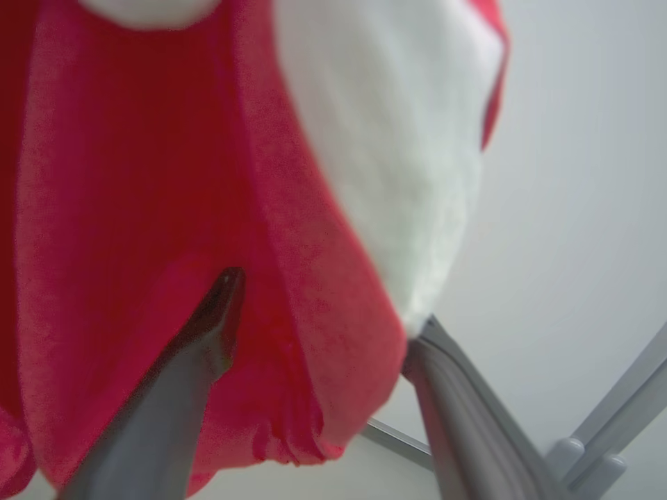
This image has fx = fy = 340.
range to point (520, 247): 529 millimeters.
point (547, 206) depth value: 503 millimeters.
point (605, 342) camera range: 535 millimeters.
depth at point (594, 234): 498 millimeters.
point (609, 417) depth value: 567 millimeters.
point (550, 194) distance from lens: 497 millimeters.
Euclidean point (550, 194)–point (611, 298): 176 millimeters.
point (611, 298) camera depth: 515 millimeters.
